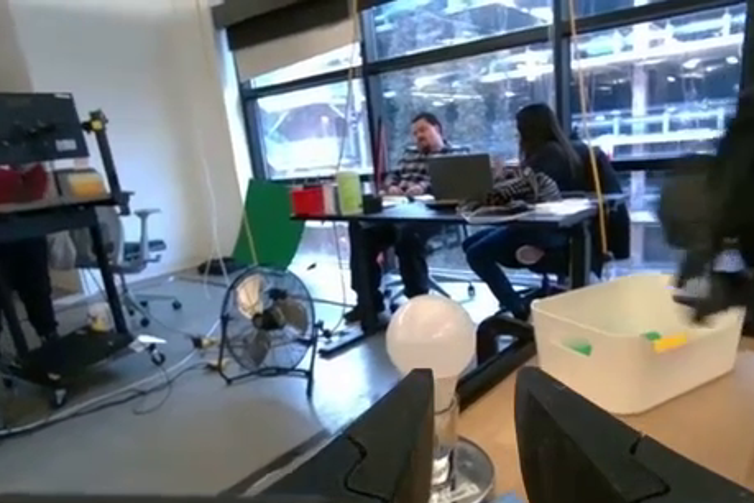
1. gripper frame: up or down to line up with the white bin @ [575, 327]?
down
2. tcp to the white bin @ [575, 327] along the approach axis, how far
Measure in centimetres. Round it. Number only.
36
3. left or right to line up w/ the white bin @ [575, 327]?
right
